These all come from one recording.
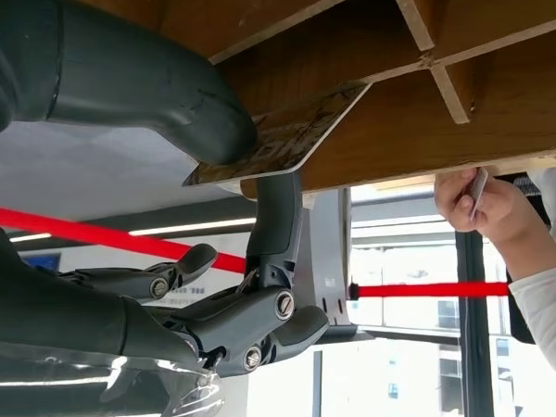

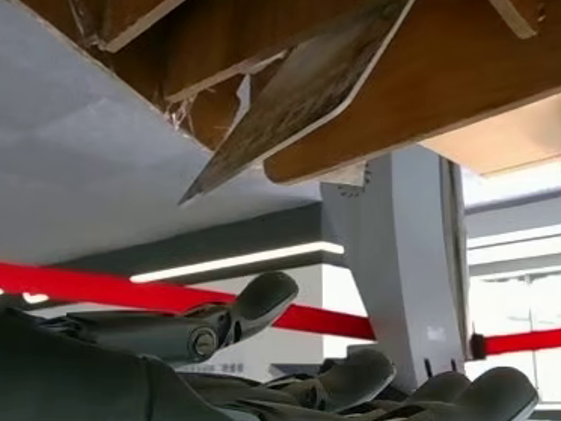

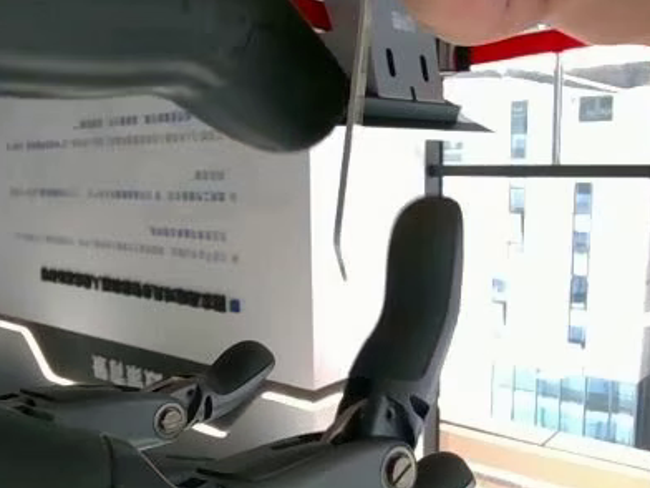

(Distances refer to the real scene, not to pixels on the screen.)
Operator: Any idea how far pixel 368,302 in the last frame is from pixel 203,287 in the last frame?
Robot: About 86 centimeters apart.
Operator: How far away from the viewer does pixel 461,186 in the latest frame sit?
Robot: 412 centimeters, roughly.
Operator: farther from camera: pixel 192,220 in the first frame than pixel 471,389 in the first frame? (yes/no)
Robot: yes
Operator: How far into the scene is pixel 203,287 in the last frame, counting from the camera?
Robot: It's roughly 371 centimeters from the lens.
